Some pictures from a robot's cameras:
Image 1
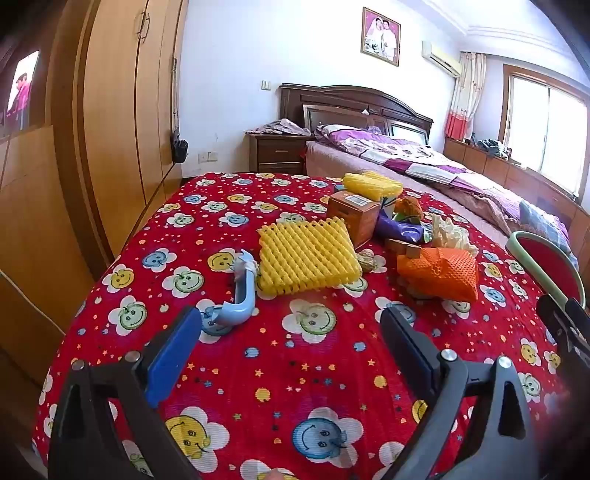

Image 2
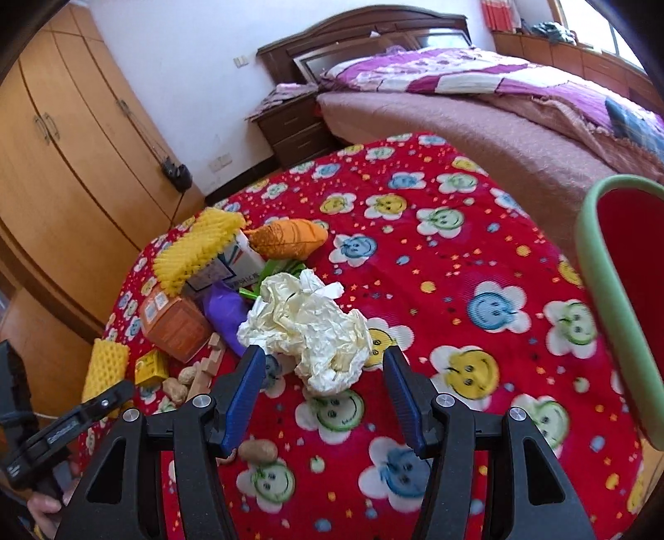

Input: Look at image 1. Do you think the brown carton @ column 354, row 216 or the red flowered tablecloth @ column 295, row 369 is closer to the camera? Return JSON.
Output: {"estimate": "red flowered tablecloth"}
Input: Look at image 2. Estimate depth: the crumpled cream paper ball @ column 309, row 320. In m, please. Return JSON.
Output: {"estimate_m": 0.12}
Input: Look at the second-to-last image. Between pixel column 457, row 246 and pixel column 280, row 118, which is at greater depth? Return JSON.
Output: {"estimate": "pixel column 280, row 118"}
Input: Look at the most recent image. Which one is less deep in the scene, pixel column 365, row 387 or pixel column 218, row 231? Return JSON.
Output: {"estimate": "pixel column 365, row 387"}
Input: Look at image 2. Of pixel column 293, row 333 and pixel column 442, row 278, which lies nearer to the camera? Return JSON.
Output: {"estimate": "pixel column 293, row 333"}
